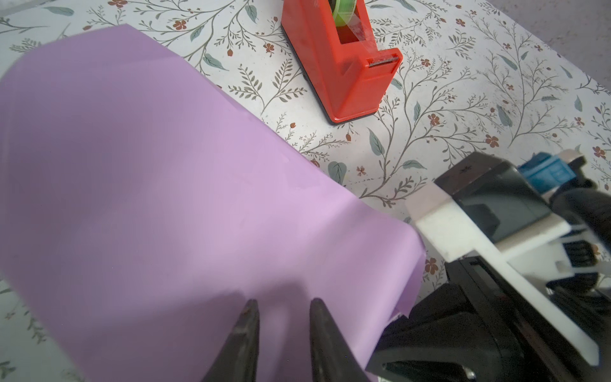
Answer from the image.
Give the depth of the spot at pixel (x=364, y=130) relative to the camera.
approx. 229 mm
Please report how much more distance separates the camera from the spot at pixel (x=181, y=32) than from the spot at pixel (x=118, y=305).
approx. 151 mm
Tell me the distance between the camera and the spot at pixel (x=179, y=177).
approx. 109 mm
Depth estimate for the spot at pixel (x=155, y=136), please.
approx. 115 mm
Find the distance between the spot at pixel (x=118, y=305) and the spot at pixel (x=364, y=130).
approx. 230 mm
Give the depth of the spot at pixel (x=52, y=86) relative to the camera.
approx. 115 mm
